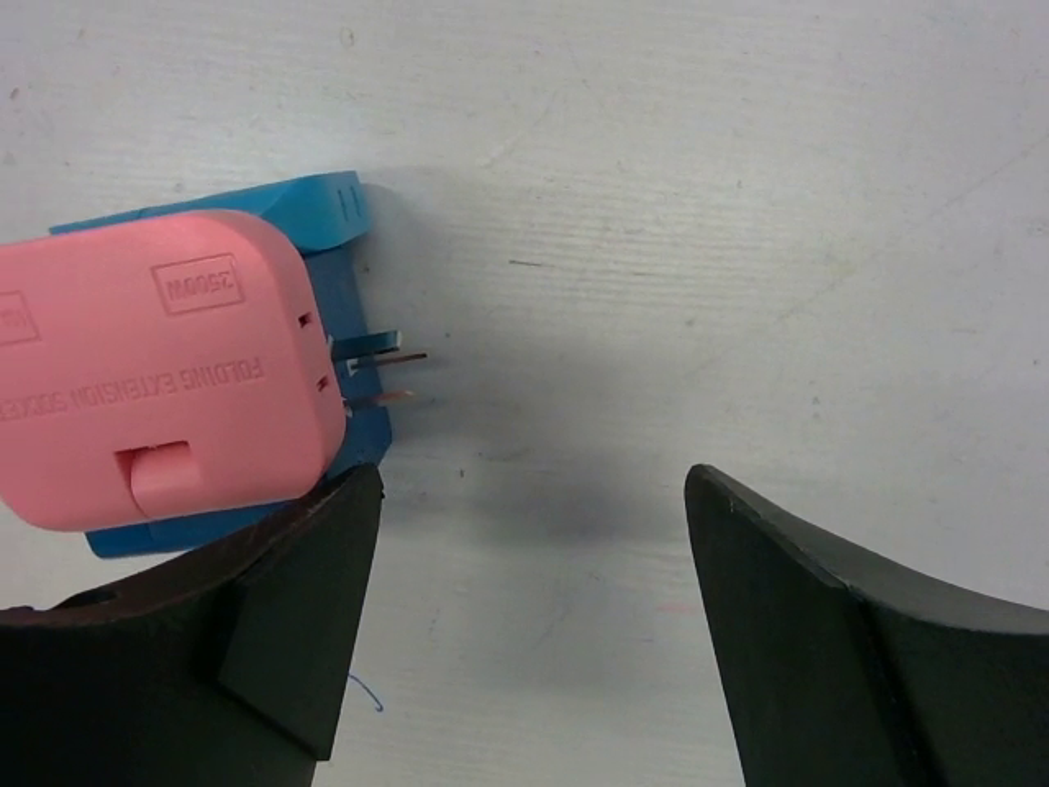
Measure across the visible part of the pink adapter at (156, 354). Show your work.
Physical span ≈ 5.3 cm
Opposite edges: (136, 222), (182, 513)
Apparent span = √((182 - 136)² + (513 - 222)²) = 295 px
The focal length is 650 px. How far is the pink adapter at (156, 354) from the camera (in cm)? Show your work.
Depth = focal length × physical span / apparent span = 650 × 5.3 / 295 = 11.7 cm
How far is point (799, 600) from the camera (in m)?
0.09
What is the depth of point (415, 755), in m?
0.21
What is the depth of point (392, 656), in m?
0.21
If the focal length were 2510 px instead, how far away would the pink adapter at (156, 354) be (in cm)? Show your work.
Depth = focal length × physical span / apparent span = 2510 × 5.3 / 295 = 45.1 cm
